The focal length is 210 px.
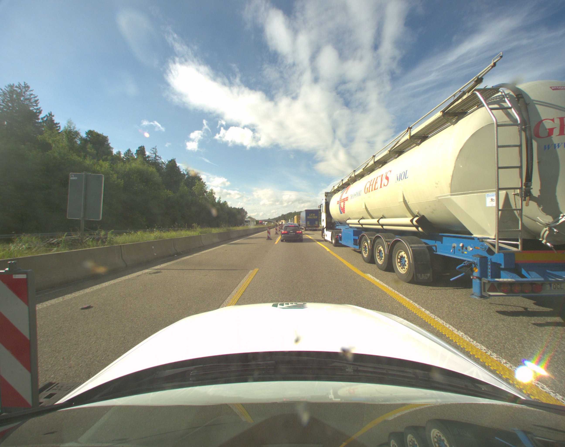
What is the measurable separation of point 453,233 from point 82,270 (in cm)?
1016

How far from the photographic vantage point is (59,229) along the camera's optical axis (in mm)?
25749

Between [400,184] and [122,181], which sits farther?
[122,181]

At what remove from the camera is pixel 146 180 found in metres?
40.3

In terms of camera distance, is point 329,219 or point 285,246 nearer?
point 285,246

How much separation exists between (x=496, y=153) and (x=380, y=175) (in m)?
3.41

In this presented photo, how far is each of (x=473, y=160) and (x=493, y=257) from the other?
1.55 meters

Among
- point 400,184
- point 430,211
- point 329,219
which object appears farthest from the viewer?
point 329,219

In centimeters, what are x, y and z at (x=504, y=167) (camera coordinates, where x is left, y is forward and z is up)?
(-305, 296, 76)

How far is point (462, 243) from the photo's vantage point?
428 cm

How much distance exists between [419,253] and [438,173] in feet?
5.76

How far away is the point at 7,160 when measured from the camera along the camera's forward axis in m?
20.5

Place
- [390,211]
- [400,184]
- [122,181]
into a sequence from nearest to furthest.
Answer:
[400,184]
[390,211]
[122,181]

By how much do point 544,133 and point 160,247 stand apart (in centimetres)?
1221

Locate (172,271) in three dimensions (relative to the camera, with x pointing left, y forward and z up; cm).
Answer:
(371, 690, -158)

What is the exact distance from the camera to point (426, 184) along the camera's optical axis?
4364 mm

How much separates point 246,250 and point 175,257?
12.0 ft

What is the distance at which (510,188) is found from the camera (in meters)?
2.76

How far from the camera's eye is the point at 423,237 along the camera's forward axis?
5462 millimetres

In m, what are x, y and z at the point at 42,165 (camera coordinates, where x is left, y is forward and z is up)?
(29.54, 25.63, 6.76)

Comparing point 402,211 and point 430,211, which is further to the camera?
point 402,211

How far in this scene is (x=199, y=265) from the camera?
7.92m

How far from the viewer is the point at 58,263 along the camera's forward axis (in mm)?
5654
